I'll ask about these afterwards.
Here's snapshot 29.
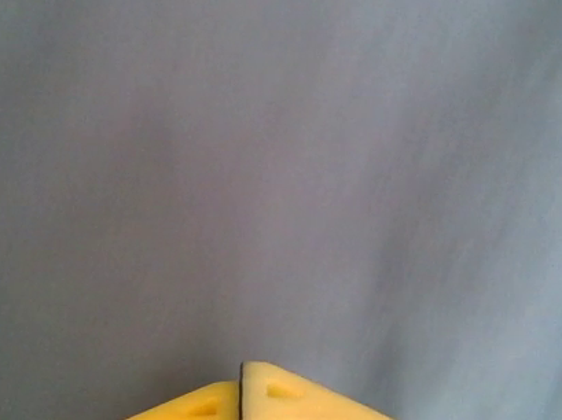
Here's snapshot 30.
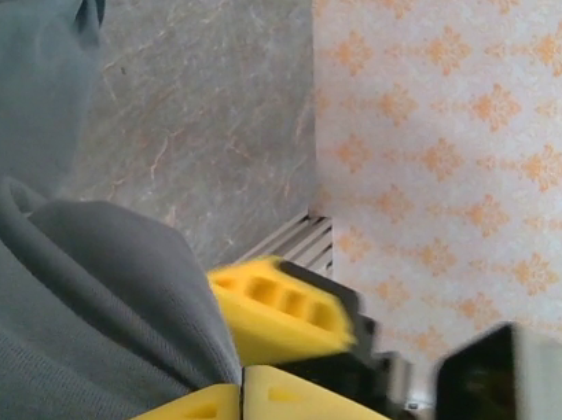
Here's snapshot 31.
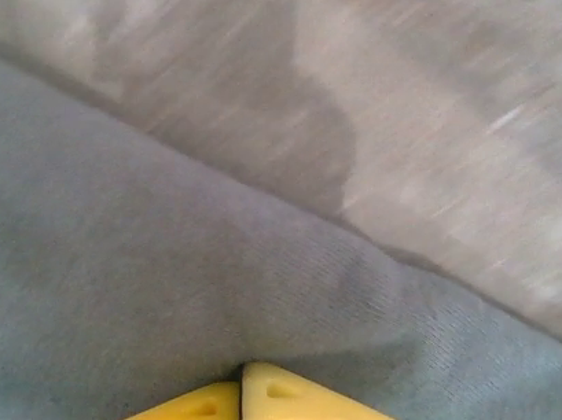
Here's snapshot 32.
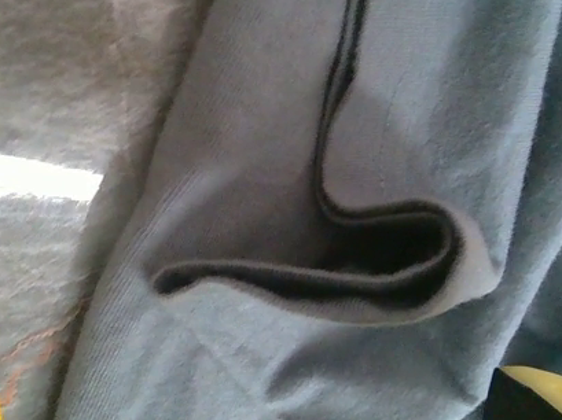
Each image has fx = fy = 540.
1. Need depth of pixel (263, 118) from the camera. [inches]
4.0 inches
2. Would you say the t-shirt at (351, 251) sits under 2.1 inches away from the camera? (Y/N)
N
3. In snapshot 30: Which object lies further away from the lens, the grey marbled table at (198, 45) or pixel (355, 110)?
pixel (355, 110)
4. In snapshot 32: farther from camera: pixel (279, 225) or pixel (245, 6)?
pixel (279, 225)
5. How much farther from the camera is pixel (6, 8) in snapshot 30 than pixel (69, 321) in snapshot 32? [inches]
7.0 inches
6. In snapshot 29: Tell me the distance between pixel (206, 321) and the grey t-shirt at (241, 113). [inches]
1.7 inches
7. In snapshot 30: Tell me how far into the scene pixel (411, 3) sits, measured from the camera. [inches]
27.3 inches
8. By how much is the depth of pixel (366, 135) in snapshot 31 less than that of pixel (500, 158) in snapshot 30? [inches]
24.3 inches
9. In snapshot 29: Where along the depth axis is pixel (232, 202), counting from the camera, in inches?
4.4 inches
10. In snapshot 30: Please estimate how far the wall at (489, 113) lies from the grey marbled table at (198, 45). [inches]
15.3 inches
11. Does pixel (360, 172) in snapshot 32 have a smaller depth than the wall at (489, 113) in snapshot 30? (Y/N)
Y
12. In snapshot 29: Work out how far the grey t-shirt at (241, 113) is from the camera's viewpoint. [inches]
4.3 inches
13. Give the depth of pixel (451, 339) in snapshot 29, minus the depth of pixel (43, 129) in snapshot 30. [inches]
-7.5 inches
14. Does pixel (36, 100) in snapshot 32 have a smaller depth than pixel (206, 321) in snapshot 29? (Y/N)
Y
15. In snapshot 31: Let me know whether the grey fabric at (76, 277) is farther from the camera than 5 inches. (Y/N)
N
